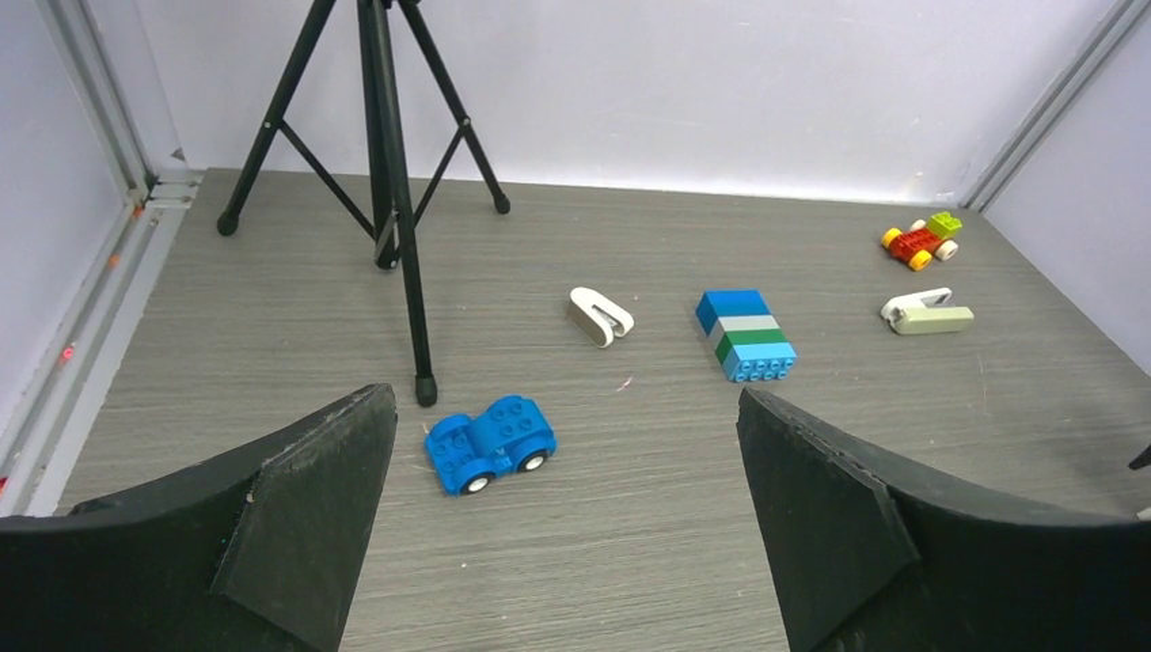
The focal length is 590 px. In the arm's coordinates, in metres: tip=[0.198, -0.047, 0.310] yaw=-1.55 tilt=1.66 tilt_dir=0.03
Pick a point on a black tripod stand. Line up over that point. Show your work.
Black tripod stand: at (394, 216)
Where the gripper would land: below the picture
Gap right in the picture ≈ -0.106 m
Gap up in the picture ≈ 0.281 m
Picture right, in the arm's axes = (cos(yaw), sin(yaw)) = (cos(-1.55), sin(-1.55)) = (0.021, -1.000)
Picture up, in the arm's axes = (-sin(yaw), cos(yaw)) = (1.000, 0.021)
Move = gap right * picture right + gap up * picture up = -0.106 * (0.021, -1.000) + 0.281 * (1.000, 0.021) = (0.279, 0.112) m
New position = tip + move = (0.198, -0.047) + (0.279, 0.112) = (0.477, 0.065) m
Length of the move = sqrt(0.279^2 + 0.112^2) = 0.301 m
Already lined up (within 0.02 m)? 0.301 >= 0.02, so no
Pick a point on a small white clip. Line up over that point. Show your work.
Small white clip: at (606, 322)
Where the gripper would land: below the picture
Gap right in the picture ≈ 0.084 m
Gap up in the picture ≈ 0.313 m
Picture right, in the arm's axes = (cos(yaw), sin(yaw)) = (cos(-1.55), sin(-1.55)) = (0.021, -1.000)
Picture up, in the arm's axes = (-sin(yaw), cos(yaw)) = (1.000, 0.021)
Move = gap right * picture right + gap up * picture up = 0.084 * (0.021, -1.000) + 0.313 * (1.000, 0.021) = (0.315, -0.077) m
New position = tip + move = (0.198, -0.047) + (0.315, -0.077) = (0.513, -0.124) m
Length of the move = sqrt(0.315^2 + (-0.077)^2) = 0.324 m
Already lined up (within 0.02 m)? 0.324 >= 0.02, so no
